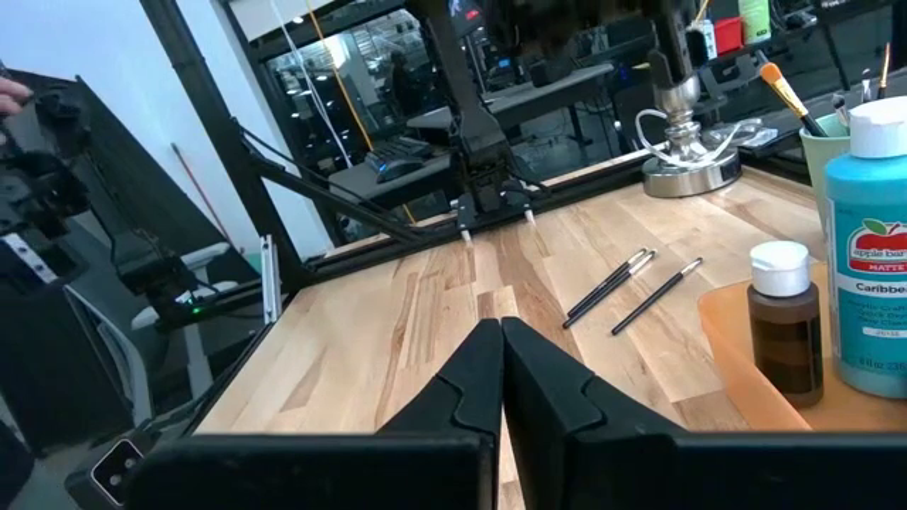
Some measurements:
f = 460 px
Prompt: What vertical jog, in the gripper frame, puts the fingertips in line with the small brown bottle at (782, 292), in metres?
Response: 0.050 down

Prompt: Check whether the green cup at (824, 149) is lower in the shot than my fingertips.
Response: no

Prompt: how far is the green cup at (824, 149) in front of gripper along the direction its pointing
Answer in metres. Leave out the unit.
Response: 0.273

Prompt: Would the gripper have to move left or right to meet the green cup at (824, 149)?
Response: right

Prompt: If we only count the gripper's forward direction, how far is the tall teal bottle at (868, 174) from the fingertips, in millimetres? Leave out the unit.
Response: 122

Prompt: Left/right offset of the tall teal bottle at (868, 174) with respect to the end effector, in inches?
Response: 7.2 right

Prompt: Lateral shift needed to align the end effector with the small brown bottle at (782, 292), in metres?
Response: 0.162 right

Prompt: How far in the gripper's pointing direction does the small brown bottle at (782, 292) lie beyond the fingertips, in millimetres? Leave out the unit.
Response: 128

